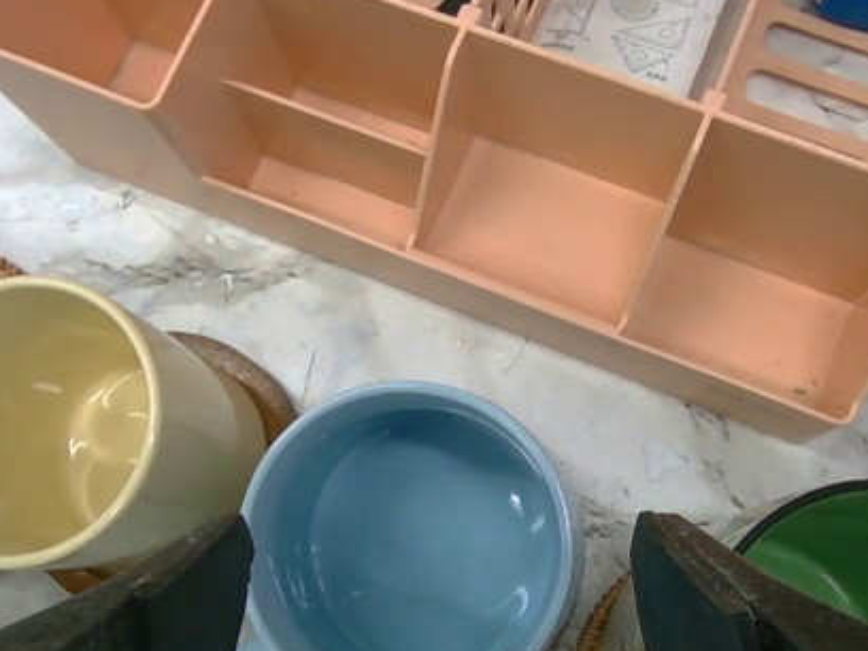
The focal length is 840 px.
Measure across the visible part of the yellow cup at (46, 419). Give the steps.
True span ~ 7.9 cm
Edge pixels: (32, 278), (61, 566)
Span in the image = sqrt((61 - 32)**2 + (566 - 278)**2) = 289 px
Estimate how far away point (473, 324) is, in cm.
33.2
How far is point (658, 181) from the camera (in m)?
0.30
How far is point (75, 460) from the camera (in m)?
0.31
